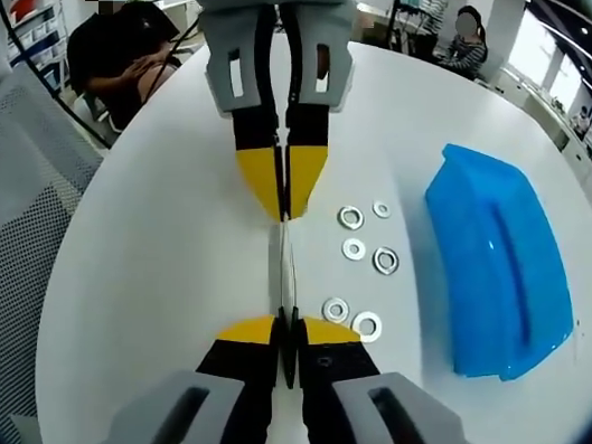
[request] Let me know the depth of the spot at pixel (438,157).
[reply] 22.1 centimeters
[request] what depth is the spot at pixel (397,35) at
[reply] 143.7 centimeters
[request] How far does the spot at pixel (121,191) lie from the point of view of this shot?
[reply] 16.0 centimeters
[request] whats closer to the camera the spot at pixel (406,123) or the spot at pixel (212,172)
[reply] the spot at pixel (212,172)
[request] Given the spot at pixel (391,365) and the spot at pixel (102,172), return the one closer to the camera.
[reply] the spot at pixel (391,365)
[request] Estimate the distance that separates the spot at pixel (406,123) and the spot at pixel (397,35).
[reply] 206.1 centimeters
